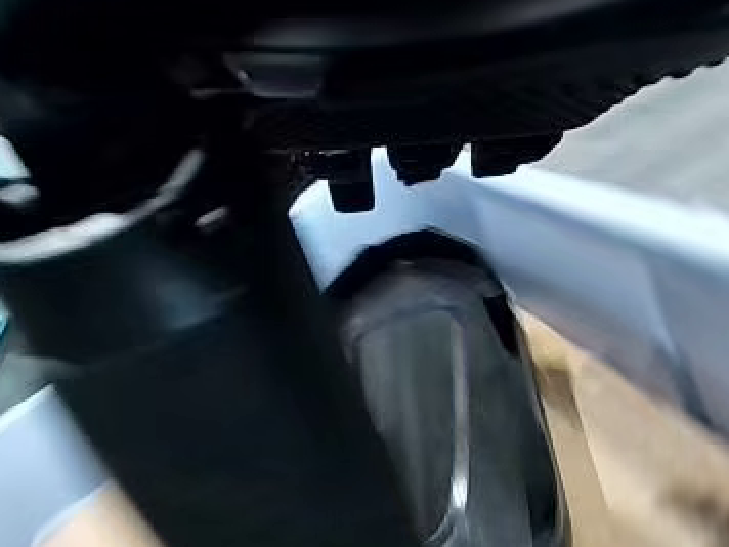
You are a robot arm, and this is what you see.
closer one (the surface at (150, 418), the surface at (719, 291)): The surface at (150, 418).
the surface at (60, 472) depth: 0.411 m.
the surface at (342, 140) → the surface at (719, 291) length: 0.188 m.
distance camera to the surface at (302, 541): 0.071 m.
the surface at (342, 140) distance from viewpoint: 0.067 m.
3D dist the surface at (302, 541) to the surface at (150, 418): 0.023 m.
